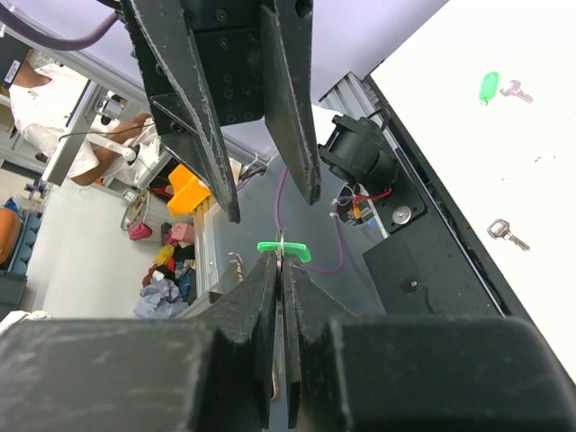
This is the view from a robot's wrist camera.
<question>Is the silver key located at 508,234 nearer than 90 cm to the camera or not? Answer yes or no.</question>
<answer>yes</answer>
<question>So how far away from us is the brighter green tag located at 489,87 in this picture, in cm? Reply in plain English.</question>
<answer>Seen from the camera, the brighter green tag located at 489,87 lies at a depth of 51.3 cm.</answer>
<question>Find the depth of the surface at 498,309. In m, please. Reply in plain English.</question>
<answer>The distance between the lens and the surface at 498,309 is 0.410 m.</answer>
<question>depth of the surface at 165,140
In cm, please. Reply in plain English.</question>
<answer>Measured from the camera, the surface at 165,140 is 18.2 cm away.</answer>
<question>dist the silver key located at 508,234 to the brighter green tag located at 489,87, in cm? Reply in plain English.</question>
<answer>Measured point to point, the silver key located at 508,234 and the brighter green tag located at 489,87 are 22.8 cm apart.</answer>
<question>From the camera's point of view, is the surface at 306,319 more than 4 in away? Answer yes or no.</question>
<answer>no</answer>
